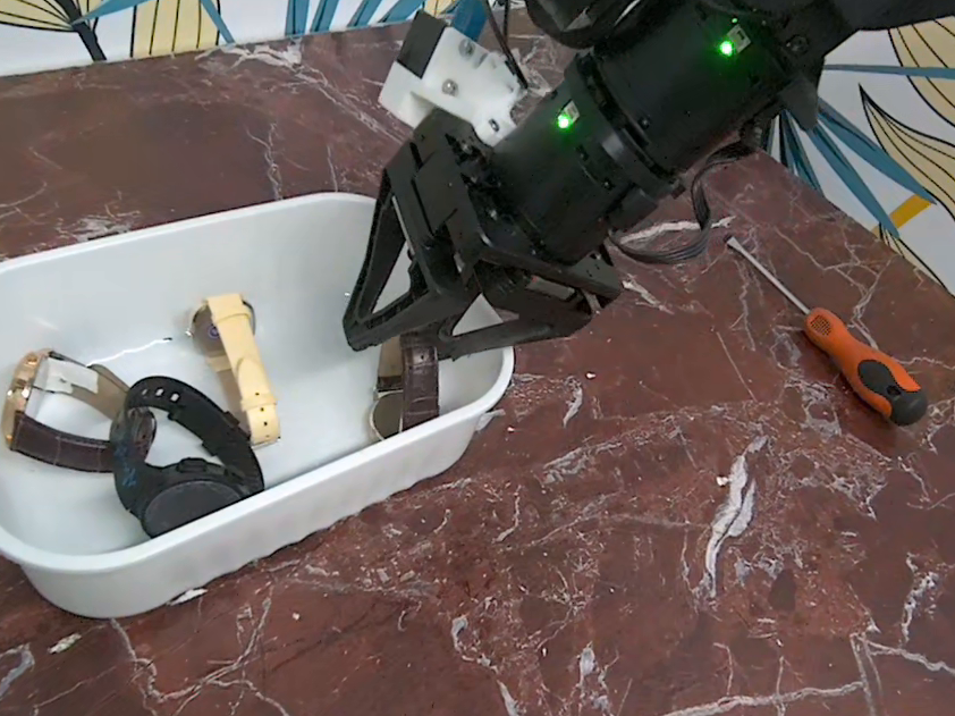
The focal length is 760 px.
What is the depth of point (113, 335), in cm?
39.9
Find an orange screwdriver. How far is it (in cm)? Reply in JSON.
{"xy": [863, 365], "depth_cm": 52.7}
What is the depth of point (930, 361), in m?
0.589
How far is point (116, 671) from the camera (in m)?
0.313
